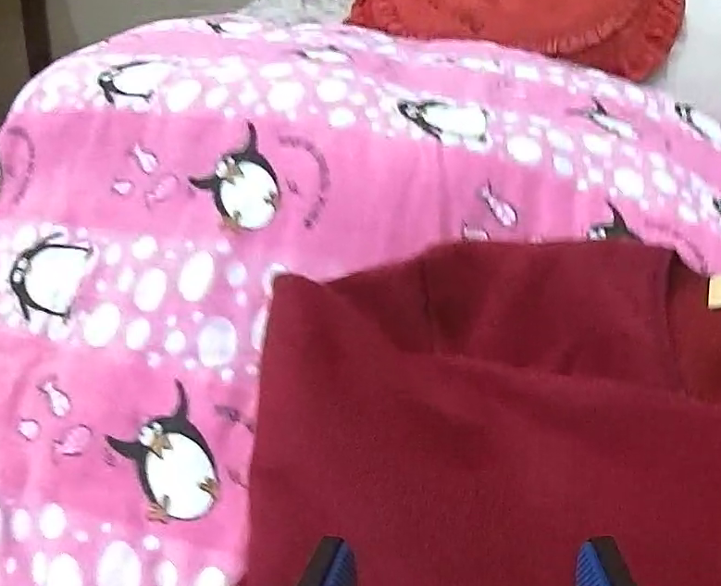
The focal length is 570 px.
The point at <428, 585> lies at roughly 7 in from the camera.
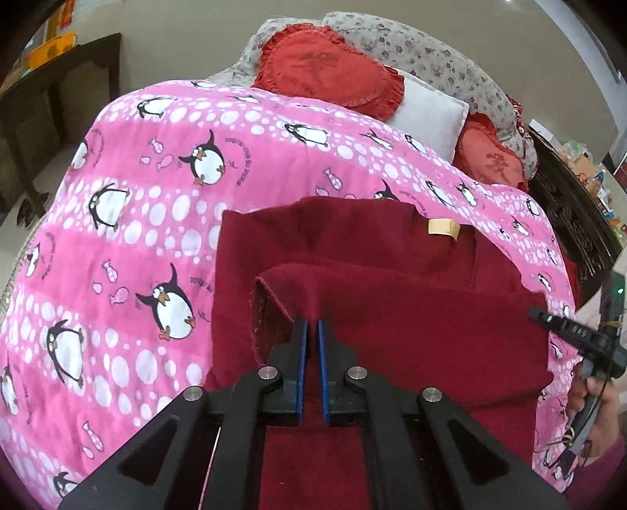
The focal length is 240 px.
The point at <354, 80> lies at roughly 20 in from the camera.
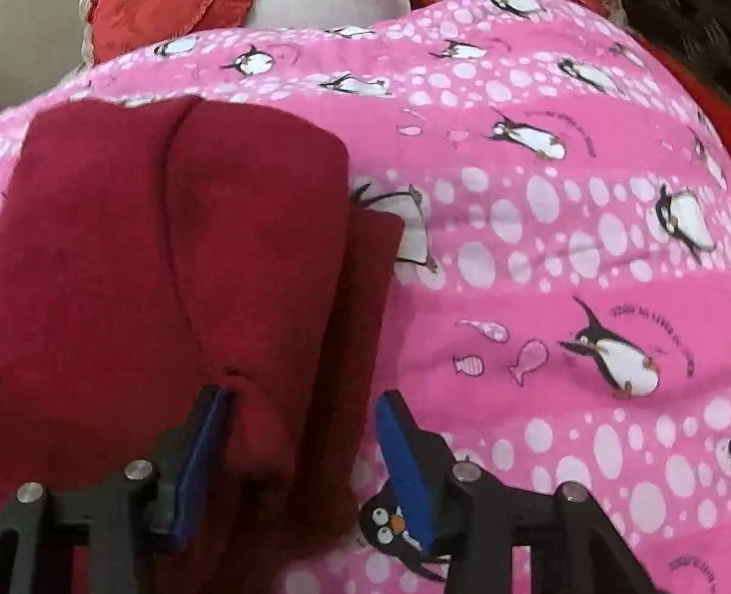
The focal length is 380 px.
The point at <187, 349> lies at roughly 5 in from the camera.
